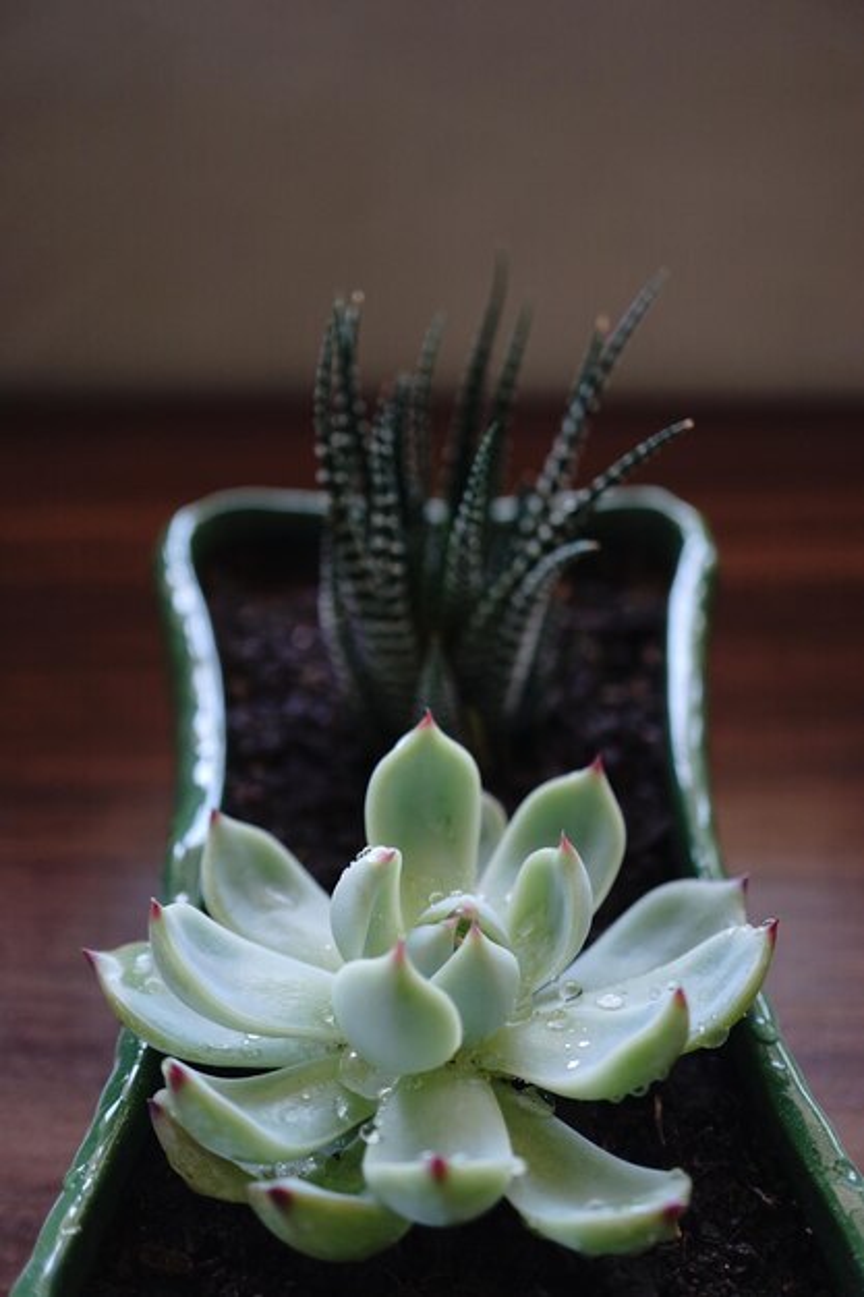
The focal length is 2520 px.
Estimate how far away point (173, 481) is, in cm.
51.9
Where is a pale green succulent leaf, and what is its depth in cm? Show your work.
Location: (183, 1020)
Edge pixels: (90, 958), (305, 1061)
Apparent span = √((305 − 90)² + (1061 − 958)²) = 238 px
Actual span ≈ 2.9 cm
Depth = focal length × actual span ÷ apparent span = 2520 × 2.9 ÷ 238 = 30.7 cm
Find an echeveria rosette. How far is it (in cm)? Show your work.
Location: (427, 1016)
Edge pixels: (148, 1041), (769, 960)
Apparent span = √((769 − 148)² + (1041 − 960)²) = 626 px
Actual span ≈ 7.5 cm
Depth = focal length × actual span ÷ apparent span = 2520 × 7.5 ÷ 626 = 30.2 cm
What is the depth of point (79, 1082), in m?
0.367
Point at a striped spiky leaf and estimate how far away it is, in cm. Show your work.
Location: (448, 548)
Edge pixels: (398, 730), (502, 262)
Apparent span = √((502 − 398)² + (730 − 262)²) = 479 px
Actual span ≈ 7.3 cm
Depth = focal length × actual span ÷ apparent span = 2520 × 7.3 ÷ 479 = 38.4 cm
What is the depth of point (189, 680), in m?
0.395
